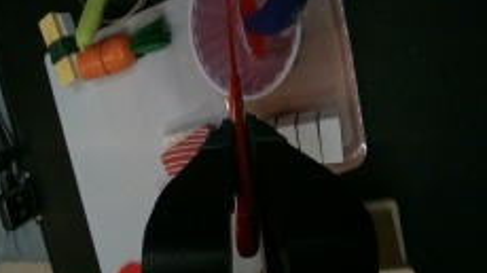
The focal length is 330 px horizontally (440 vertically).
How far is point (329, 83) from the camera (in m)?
0.380
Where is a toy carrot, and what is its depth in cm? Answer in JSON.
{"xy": [113, 53], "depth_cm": 42.8}
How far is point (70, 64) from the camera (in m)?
0.453
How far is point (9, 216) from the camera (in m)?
0.531
